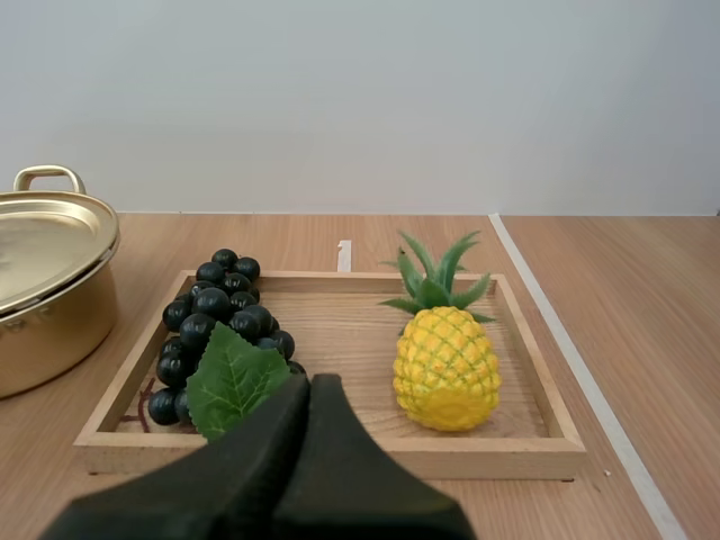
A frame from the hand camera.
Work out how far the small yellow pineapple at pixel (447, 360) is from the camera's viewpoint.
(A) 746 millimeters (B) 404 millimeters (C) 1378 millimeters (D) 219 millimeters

(D) 219 millimeters

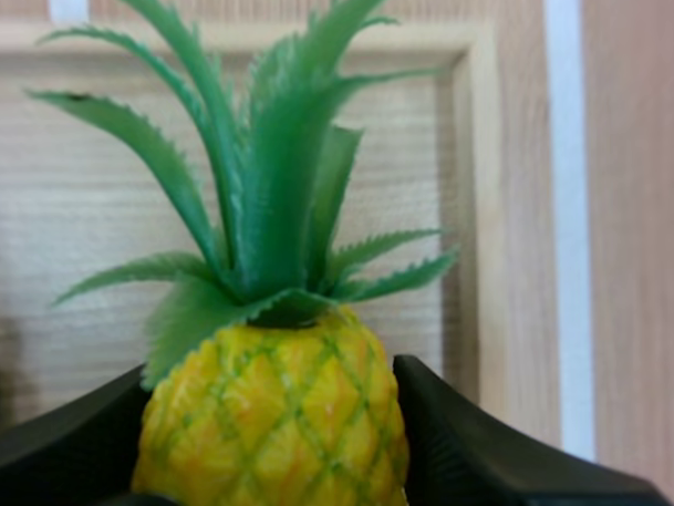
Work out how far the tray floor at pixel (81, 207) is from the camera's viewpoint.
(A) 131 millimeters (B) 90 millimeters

(A) 131 millimeters

